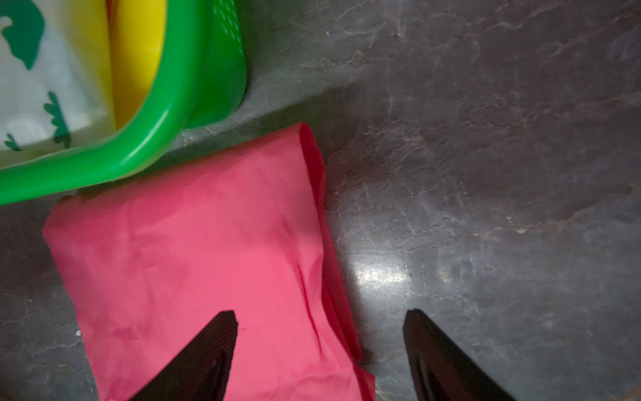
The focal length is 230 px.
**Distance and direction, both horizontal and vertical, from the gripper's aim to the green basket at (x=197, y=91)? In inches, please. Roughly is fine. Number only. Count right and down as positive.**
-2, -3

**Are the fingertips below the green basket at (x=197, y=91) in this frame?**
Yes

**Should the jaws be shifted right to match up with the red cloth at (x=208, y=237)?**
No

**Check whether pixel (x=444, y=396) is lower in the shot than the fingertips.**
Yes

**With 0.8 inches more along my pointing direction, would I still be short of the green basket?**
Yes

